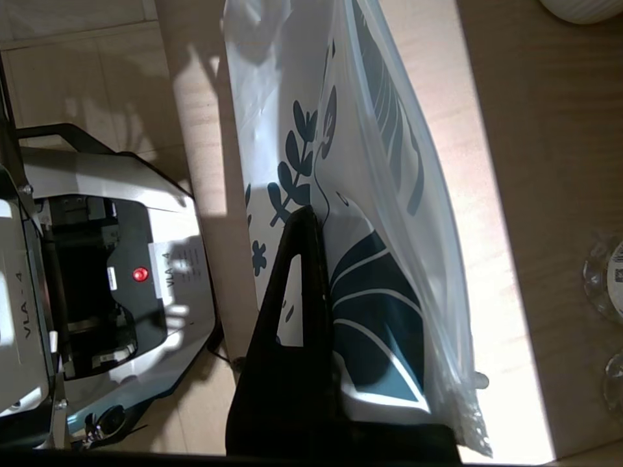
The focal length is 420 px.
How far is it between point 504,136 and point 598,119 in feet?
0.27

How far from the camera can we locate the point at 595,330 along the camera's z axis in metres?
0.33

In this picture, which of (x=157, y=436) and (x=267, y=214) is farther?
(x=157, y=436)

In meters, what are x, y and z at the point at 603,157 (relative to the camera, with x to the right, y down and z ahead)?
(0.222, -0.058, 0.334)

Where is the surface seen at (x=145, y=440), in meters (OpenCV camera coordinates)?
(-0.392, 0.485, 0.957)

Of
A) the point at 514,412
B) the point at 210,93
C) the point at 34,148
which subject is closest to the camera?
the point at 210,93

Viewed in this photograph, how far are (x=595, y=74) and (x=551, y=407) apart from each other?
25.4 centimetres

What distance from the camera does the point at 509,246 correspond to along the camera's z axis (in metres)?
0.32

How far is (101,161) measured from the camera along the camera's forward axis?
2.421 ft

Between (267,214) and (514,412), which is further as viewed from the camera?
(514,412)

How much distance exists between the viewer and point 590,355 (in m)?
0.33

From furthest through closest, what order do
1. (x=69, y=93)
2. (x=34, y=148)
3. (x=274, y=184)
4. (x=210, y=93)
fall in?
(x=69, y=93) → (x=34, y=148) → (x=210, y=93) → (x=274, y=184)

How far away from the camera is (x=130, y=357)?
768 millimetres

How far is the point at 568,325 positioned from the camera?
322 millimetres

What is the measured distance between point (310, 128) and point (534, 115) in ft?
0.91

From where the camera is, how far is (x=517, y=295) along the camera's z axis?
31.4cm

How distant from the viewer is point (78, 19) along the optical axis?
969 millimetres

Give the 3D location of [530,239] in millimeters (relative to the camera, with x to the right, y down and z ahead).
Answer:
(160, 4, 318)

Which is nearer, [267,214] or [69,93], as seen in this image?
[267,214]

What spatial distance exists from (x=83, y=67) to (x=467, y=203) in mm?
1004

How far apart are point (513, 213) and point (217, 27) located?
0.812ft

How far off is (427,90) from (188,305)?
1.947ft

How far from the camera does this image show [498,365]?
309 millimetres
